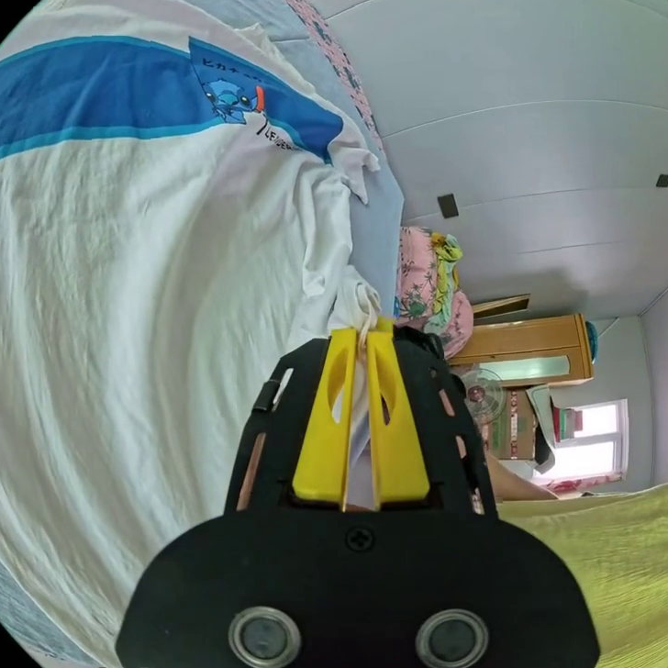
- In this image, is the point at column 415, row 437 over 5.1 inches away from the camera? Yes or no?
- no
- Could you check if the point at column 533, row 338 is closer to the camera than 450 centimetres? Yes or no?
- yes
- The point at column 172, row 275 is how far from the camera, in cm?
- Somewhere near 18.3 centimetres.
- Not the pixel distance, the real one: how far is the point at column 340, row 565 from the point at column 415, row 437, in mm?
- Best guess: 43 millimetres.
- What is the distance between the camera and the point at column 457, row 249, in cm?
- Somewhere near 131.1 centimetres.
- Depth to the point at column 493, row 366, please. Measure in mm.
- The point at column 493, row 366 sits about 2434 millimetres away.
